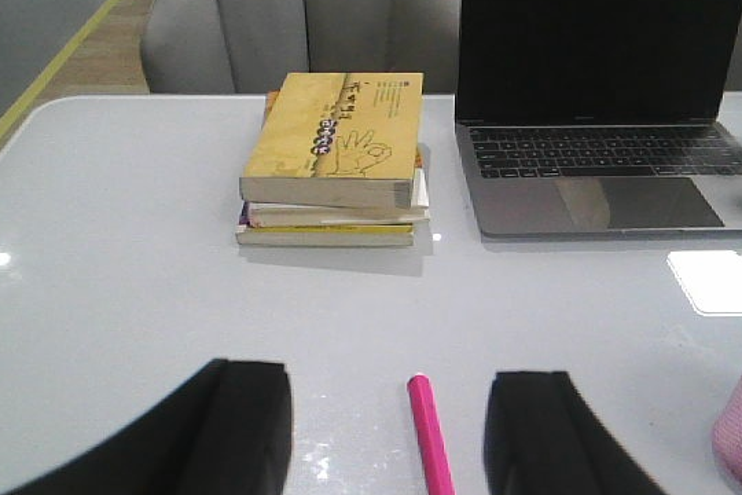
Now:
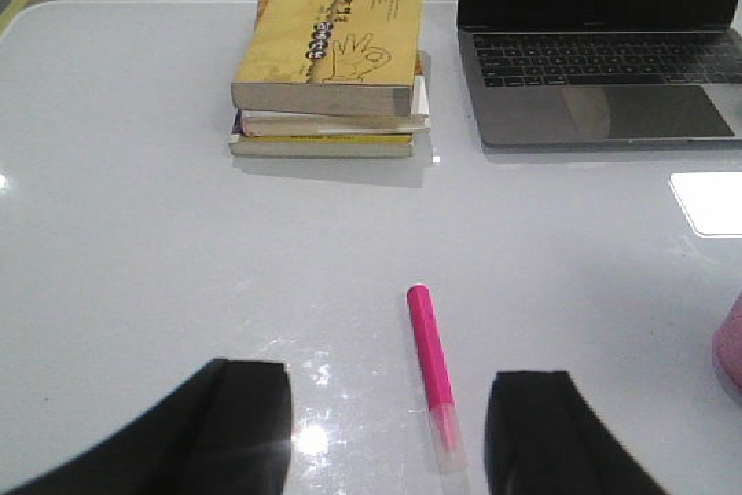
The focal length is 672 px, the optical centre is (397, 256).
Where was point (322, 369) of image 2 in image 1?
[322, 462]
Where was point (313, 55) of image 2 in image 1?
[318, 151]
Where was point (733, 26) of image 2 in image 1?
[718, 120]
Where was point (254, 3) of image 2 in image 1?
[263, 99]
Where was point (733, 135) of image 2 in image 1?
[722, 225]
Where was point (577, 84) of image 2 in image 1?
[571, 176]
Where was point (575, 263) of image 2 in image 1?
[573, 352]
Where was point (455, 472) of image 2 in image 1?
out of view
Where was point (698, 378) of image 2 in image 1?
[699, 471]
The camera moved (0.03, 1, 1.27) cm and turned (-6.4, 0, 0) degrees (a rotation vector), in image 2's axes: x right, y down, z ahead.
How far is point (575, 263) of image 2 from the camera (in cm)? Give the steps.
Same point in image 1: (573, 352)
Lens distortion: small
Corrected for the turn = (573, 352) rotated by (6.4, 0, 0) degrees = (571, 276)
Disparity in y = 276 − 263 = 13 px
Pixels from centre = 276 − 256 = 20 px
Depth = (focal length × move down − pixels from centre × move ahead) / disparity = (672 × 1 − 20 × 1.27) / 13 = (672 − 25.4) / 13 = 646.6 / 13 = 49.7 cm
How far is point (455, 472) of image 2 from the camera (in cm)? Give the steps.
Same point in image 1: out of view, so can't triangulate
Depth by eye ≈ 37.3 cm
